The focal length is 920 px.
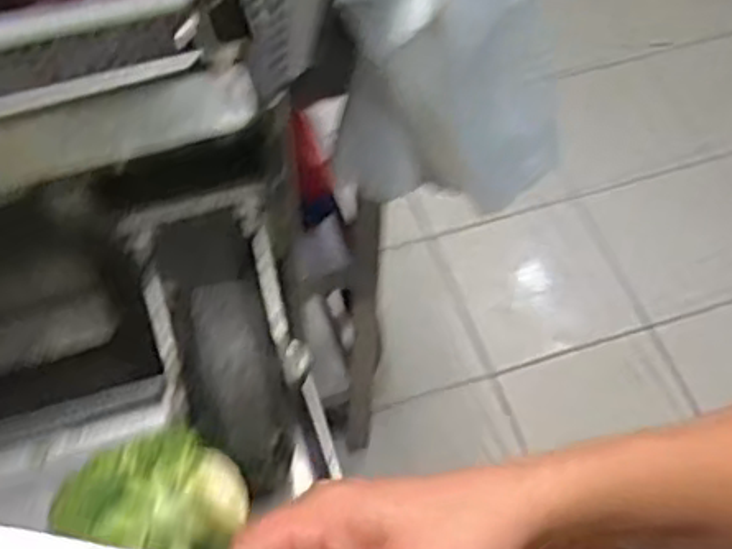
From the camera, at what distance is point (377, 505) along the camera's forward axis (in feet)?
1.247

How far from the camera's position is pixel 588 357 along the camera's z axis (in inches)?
65.39

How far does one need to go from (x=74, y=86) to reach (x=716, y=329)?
1.443m

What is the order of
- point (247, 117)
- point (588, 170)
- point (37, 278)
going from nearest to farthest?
1. point (247, 117)
2. point (37, 278)
3. point (588, 170)

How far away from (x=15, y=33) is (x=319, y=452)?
32.7 cm

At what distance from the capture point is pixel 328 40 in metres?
0.701

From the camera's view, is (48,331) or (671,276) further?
(671,276)

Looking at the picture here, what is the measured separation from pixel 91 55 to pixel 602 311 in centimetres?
137.0

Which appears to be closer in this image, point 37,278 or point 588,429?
point 37,278

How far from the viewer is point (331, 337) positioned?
1.460 meters

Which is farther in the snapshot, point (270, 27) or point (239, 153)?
point (270, 27)

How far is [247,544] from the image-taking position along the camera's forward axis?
0.392 meters

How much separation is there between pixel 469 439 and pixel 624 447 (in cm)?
125.6

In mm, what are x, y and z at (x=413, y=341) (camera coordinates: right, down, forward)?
(84, 116, 1617)

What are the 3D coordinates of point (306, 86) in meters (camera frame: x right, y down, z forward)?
(-0.049, -0.155, 0.746)

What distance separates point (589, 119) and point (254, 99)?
151.8cm

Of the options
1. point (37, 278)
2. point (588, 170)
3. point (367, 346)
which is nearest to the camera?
point (37, 278)

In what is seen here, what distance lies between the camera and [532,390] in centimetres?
164.4

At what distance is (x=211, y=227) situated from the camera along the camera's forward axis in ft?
1.852

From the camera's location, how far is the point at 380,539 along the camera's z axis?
0.372 m

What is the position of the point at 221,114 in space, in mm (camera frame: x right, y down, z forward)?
(-82, -91, 513)

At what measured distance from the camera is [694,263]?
1857 mm

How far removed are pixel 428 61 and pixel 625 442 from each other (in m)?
0.384
